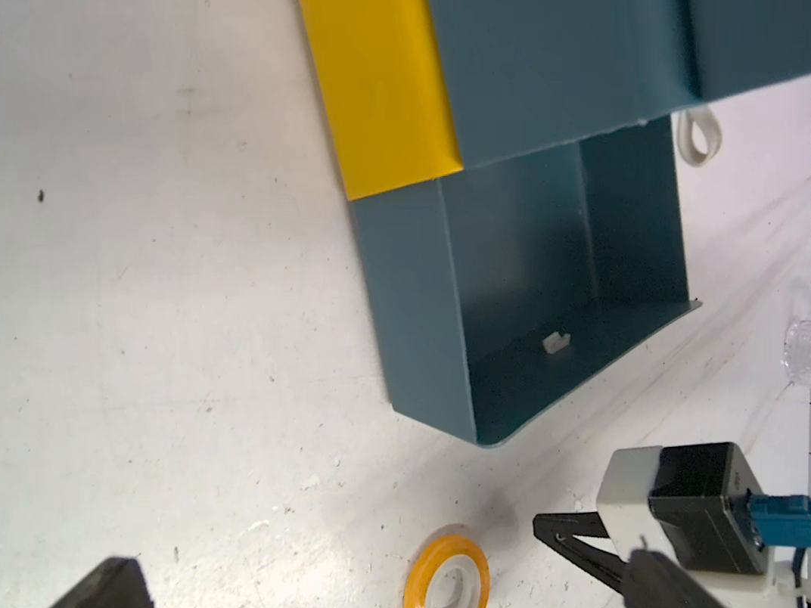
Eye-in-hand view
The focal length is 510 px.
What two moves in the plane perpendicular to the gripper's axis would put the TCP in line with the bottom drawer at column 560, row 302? The in-plane displacement from the gripper axis to the bottom drawer at column 560, row 302 amounts to 12.7 cm to the right and 6.9 cm down.
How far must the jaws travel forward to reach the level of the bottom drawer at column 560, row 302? That'd be 22.4 cm.
